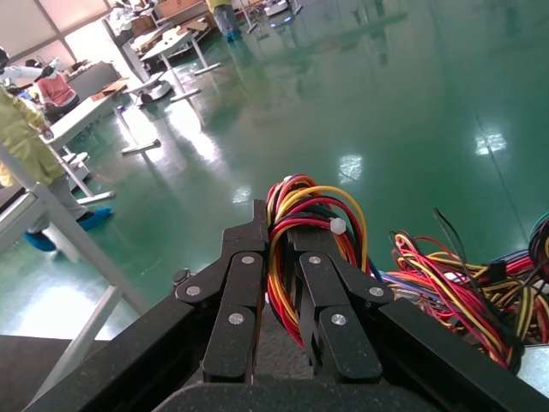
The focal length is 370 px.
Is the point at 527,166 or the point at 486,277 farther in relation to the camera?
the point at 527,166

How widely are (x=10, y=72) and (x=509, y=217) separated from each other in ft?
13.552

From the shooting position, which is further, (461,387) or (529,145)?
(529,145)

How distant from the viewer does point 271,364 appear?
0.481m

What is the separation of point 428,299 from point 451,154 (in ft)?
6.666

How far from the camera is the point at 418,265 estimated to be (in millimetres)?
322

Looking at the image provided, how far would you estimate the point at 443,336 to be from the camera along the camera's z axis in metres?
0.092

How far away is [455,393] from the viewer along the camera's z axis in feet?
0.274

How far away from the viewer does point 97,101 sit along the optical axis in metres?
3.567

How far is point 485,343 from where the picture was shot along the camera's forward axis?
0.275 meters

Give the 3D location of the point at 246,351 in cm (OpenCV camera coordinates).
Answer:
(-0.6, 3.3, 8.3)

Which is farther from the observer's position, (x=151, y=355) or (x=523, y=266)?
(x=523, y=266)

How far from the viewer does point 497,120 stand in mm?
2189

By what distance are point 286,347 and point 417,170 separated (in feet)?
6.137

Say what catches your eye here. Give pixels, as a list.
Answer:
- power supply (311, 215)

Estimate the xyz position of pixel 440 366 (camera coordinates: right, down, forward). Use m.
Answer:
(0.037, 0.036, 0.086)

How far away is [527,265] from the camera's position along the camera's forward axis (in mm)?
301

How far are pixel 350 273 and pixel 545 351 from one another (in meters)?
0.244
